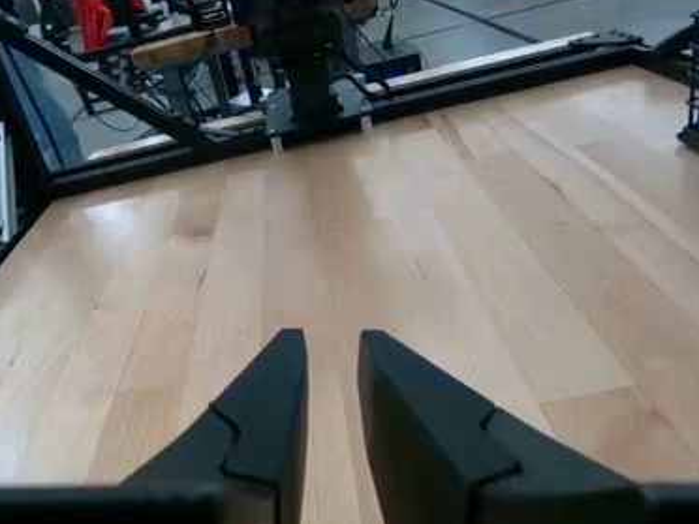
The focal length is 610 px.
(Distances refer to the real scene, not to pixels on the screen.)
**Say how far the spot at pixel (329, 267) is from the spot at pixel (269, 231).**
9.7 cm.

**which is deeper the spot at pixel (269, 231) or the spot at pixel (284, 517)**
The spot at pixel (269, 231).

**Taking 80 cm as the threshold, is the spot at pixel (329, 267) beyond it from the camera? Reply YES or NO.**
NO.

